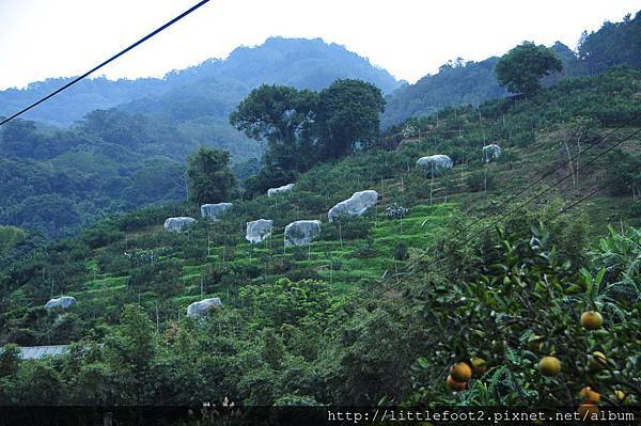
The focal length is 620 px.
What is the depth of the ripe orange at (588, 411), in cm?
156.2
